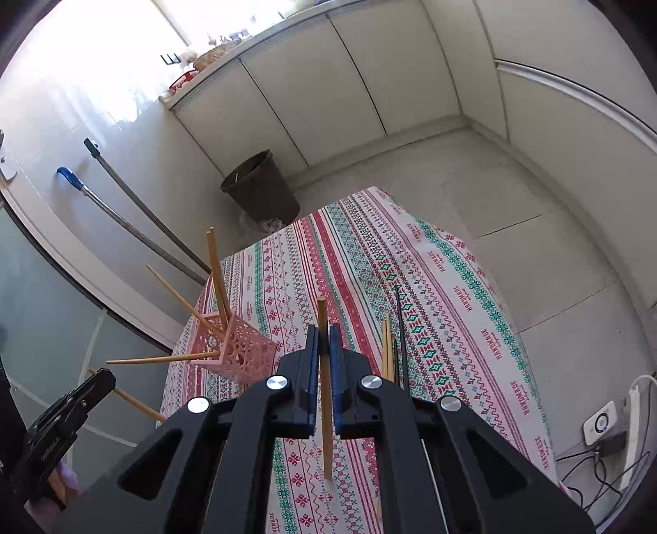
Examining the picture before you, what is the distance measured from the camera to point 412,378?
0.827ft

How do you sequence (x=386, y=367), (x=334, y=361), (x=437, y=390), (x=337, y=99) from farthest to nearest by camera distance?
(x=337, y=99) → (x=386, y=367) → (x=437, y=390) → (x=334, y=361)

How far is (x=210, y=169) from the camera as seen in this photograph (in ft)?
3.48

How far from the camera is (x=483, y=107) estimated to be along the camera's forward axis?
684 mm

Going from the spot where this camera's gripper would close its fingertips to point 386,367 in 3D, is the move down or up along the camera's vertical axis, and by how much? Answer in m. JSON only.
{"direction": "down", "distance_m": 0.072}

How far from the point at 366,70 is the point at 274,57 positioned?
1.260 feet

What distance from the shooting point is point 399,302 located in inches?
12.52

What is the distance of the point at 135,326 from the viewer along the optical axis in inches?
17.48

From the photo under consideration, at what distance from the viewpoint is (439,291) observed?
302 millimetres

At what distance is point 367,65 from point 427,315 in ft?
3.35

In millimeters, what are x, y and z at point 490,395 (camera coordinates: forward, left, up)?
(195, -170, -127)

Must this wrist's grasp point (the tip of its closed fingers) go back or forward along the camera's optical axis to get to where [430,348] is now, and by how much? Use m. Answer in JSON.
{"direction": "forward", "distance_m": 0.134}

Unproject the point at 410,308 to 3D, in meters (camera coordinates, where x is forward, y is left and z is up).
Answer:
(0.307, -0.110, -0.047)

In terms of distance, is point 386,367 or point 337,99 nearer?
point 386,367

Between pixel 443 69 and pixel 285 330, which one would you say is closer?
pixel 285 330

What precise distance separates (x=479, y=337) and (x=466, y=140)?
1.06m

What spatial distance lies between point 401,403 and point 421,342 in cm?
23.1

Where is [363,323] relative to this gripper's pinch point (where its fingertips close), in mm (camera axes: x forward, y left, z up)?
(197, -51, -32)

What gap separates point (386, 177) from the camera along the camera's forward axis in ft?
3.24

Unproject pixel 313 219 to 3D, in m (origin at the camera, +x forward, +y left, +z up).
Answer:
(0.517, 0.022, 0.108)

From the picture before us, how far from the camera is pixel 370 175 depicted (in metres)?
1.05

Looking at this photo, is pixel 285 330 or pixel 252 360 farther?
pixel 285 330

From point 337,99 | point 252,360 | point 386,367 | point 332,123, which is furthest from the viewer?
point 332,123

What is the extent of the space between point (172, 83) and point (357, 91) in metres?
0.95

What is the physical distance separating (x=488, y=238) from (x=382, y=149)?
721 mm

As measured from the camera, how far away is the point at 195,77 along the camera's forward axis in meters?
0.74

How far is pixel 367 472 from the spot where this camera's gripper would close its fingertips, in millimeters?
197
